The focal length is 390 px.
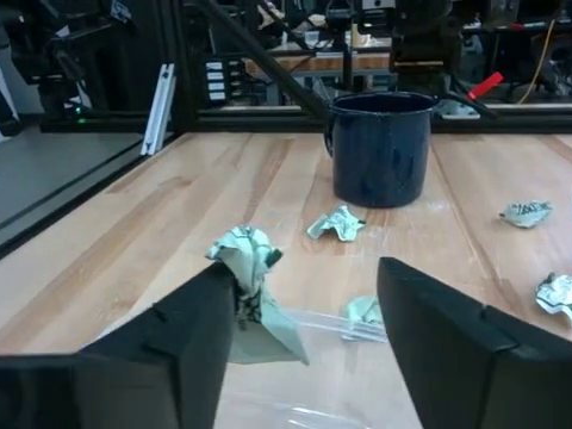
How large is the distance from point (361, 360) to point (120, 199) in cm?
30.4

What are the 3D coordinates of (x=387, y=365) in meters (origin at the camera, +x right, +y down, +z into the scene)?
(0.053, 0.079, 0.206)

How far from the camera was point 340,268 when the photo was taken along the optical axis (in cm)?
28.1

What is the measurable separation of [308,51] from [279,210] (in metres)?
1.326

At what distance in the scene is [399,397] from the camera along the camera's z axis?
0.623 ft

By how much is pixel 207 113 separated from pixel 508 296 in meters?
0.522

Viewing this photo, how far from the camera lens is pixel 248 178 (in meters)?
0.439

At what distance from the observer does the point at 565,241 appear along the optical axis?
11.74 inches

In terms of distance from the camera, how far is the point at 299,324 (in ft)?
0.770

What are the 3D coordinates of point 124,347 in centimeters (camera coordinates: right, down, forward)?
(-2.6, 2.1, 6.2)

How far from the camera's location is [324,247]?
0.307m

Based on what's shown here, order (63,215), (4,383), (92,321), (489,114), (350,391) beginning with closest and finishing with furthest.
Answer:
1. (4,383)
2. (350,391)
3. (92,321)
4. (63,215)
5. (489,114)

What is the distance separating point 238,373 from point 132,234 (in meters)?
0.185

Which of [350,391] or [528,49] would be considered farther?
[528,49]

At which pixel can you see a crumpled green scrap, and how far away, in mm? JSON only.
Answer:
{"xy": [246, 257], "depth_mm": 101}

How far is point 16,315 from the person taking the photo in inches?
9.95

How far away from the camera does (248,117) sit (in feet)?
2.027

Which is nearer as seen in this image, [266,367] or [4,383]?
[4,383]
